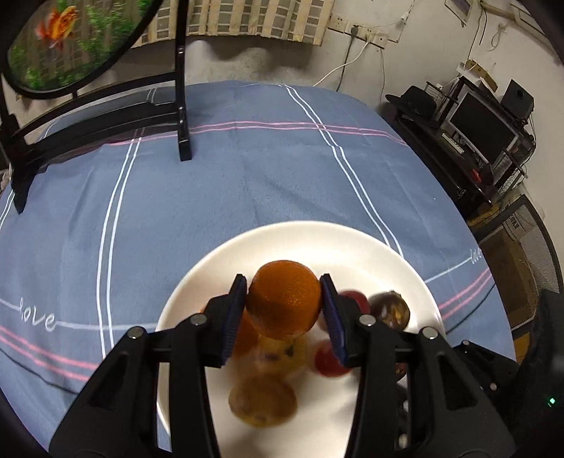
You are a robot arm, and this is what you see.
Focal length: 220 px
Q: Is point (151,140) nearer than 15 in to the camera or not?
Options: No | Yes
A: Yes
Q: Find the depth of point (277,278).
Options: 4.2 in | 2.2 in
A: 4.2 in
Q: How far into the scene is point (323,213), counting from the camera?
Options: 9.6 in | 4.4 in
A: 9.6 in
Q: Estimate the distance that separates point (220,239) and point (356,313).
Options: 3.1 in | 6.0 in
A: 6.0 in
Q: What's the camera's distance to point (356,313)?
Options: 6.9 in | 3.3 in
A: 3.3 in
